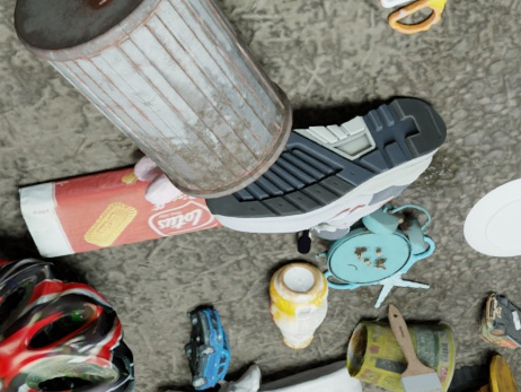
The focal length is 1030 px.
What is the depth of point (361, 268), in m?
1.15
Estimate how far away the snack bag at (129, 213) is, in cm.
97.1
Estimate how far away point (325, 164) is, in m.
0.90
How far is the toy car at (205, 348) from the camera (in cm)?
116.7
